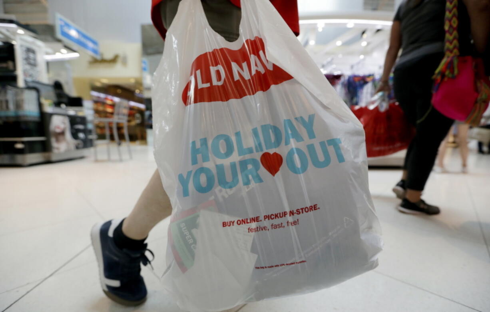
<question>Length of the straight line joining the shoe sole near 101,267 and the navy blue sneaker near 119,266?</question>
<answer>~65 millimetres.</answer>
